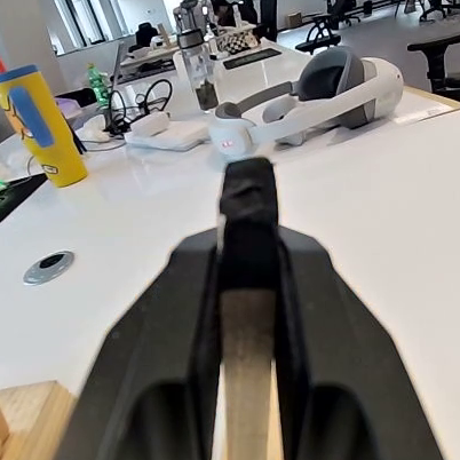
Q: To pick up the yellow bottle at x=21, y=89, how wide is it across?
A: roughly 77 mm
